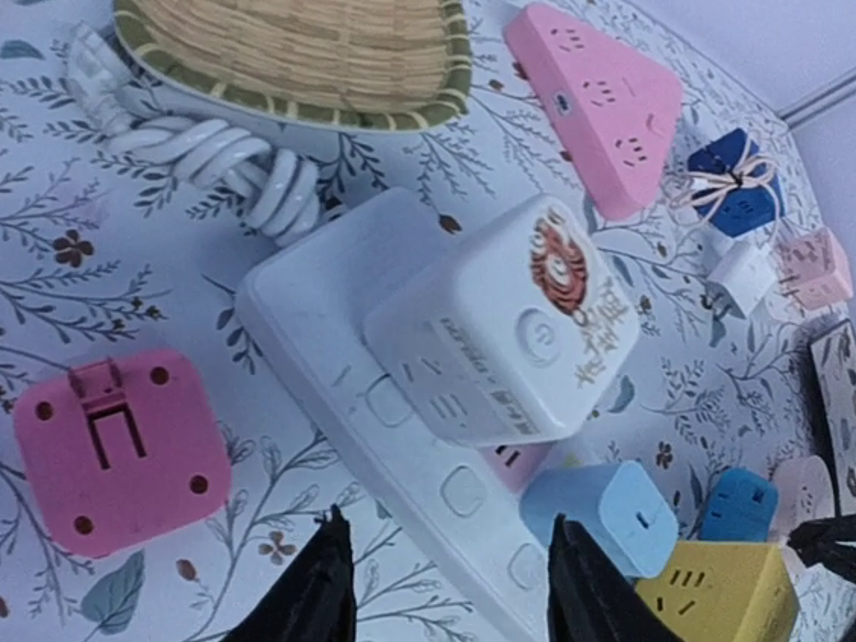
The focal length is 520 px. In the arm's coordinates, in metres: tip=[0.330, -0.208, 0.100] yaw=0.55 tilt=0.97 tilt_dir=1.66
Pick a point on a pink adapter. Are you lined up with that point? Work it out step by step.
Pink adapter: pixel (126, 463)
Spot straight below the gripper: (308, 513)
Offset right in the picture ≈ -0.065 m
Offset up in the picture ≈ 0.011 m
Picture right, in the arm's axes = (cos(yaw), sin(yaw)) = (cos(0.55), sin(0.55)) = (0.853, 0.523)
Picture up, in the arm's axes = (-sin(yaw), cos(yaw)) = (-0.523, 0.853)
Move = offset right × picture right + offset up × picture up = -0.065 × (0.853, 0.523) + 0.011 × (-0.523, 0.853) = (-0.061, -0.025) m
Goal = tip + move = (0.330, -0.208) + (-0.061, -0.025) = (0.269, -0.233) m
Length of the move = √((-0.061)² + (-0.025)²) = 0.066 m
Lined up (within 0.02 m)? 0.066 ≥ 0.02, so no
